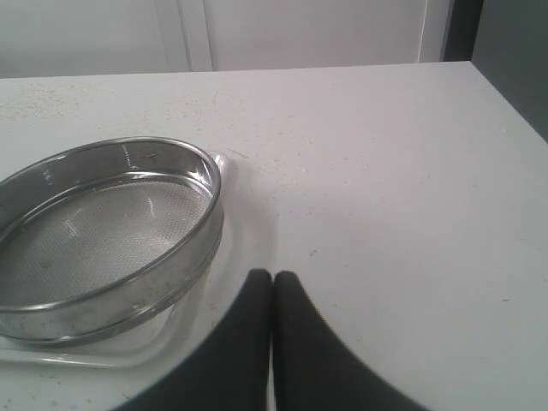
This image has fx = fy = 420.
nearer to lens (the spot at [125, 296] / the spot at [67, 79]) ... The spot at [125, 296].
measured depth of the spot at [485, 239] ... 0.37 metres.
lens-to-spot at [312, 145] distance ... 0.51 metres.
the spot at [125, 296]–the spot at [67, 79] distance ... 0.59 metres.
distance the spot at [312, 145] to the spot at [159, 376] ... 0.31 metres.
